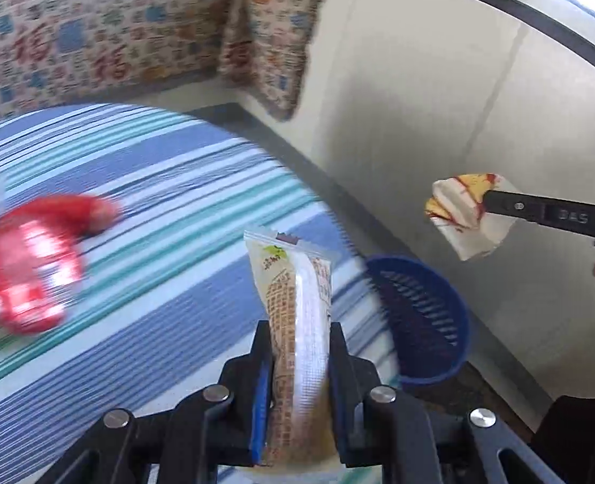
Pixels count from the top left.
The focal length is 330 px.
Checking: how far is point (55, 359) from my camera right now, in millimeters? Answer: The distance between the lens and point (55, 359) is 155 mm.
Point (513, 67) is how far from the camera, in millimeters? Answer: The depth of point (513, 67) is 437 mm.
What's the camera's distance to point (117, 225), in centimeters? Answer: The camera is separated from point (117, 225) by 24 cm.
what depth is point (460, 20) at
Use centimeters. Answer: Seen from the camera, point (460, 20) lies at a depth of 47 cm.
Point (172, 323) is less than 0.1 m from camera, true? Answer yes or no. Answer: no
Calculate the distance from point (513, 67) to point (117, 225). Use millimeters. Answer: Going straight from point (513, 67) to point (117, 225) covers 649 mm.
